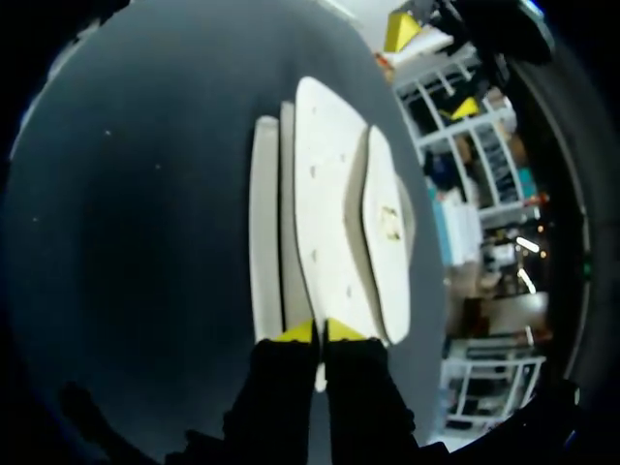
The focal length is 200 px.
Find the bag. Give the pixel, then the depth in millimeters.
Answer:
[334, 194], 121 millimeters

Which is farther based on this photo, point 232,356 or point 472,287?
point 472,287

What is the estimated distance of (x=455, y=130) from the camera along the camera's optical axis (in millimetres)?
2133

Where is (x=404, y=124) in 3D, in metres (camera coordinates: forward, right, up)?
(0.446, 0.221, 0.307)

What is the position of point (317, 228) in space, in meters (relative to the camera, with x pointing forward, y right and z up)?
(0.108, -0.002, 0.007)

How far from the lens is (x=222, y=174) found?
0.13 m

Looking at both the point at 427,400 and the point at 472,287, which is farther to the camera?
the point at 472,287

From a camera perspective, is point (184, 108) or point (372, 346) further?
point (184, 108)

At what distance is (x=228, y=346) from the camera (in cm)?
11.2

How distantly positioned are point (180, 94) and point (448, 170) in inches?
126.62

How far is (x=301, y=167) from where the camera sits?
103mm

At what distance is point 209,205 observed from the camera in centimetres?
12.1

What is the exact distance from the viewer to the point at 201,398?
0.289 feet

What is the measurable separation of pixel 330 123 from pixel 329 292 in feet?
0.36

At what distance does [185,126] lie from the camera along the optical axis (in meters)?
0.11

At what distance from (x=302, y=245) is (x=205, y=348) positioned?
9.0 centimetres

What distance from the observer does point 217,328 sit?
0.362 feet

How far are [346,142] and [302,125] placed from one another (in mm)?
44
